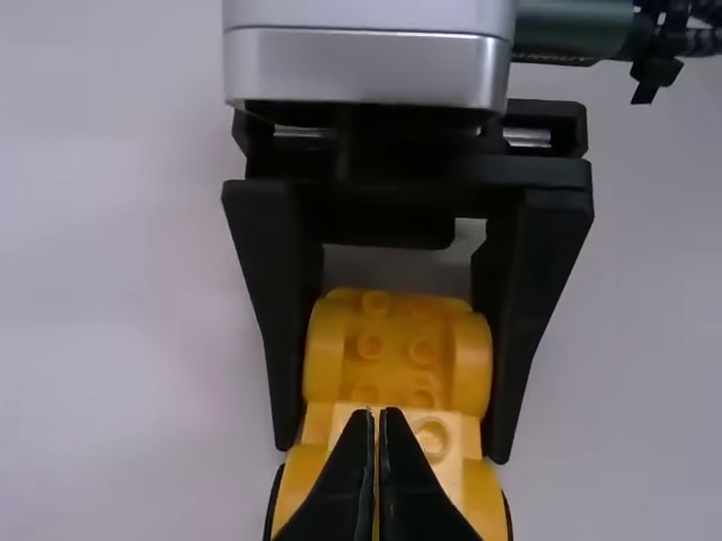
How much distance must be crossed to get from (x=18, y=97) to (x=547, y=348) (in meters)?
0.302

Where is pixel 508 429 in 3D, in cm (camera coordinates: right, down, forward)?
(4.0, 4.5, 12.8)

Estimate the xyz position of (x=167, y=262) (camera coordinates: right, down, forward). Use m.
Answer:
(-0.084, -0.005, 0.182)

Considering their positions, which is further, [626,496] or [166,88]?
[166,88]

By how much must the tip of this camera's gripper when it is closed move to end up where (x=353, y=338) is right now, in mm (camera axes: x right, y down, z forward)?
(-5, -17, 26)

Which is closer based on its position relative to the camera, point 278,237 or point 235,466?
point 278,237

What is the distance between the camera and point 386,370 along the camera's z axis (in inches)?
4.67

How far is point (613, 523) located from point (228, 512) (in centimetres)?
11.6

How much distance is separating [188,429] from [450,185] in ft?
0.368

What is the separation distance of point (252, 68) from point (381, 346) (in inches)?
3.07

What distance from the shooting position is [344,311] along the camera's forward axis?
0.409 ft

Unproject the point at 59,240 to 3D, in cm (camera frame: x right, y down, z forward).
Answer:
(-13.2, -1.5, 18.5)

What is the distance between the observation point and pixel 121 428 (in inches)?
5.57

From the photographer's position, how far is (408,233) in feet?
0.526

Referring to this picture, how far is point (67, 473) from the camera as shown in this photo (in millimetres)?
133

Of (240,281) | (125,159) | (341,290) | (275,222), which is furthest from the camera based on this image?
(125,159)

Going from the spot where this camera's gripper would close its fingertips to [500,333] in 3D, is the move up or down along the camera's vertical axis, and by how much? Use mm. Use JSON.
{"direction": "up", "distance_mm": 19}

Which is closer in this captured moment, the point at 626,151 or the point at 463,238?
the point at 463,238

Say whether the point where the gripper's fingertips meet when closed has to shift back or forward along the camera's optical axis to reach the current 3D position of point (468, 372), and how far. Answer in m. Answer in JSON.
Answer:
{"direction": "forward", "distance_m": 0.022}

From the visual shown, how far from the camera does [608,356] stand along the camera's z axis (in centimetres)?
16.6

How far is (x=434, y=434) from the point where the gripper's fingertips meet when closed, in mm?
23

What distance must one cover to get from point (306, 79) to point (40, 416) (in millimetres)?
146

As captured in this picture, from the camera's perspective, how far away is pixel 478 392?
4.60 inches

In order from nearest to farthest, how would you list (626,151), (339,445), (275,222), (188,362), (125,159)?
(339,445)
(275,222)
(188,362)
(125,159)
(626,151)

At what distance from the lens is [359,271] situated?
18.3 centimetres

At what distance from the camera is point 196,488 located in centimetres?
13.2

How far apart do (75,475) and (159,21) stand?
295 millimetres
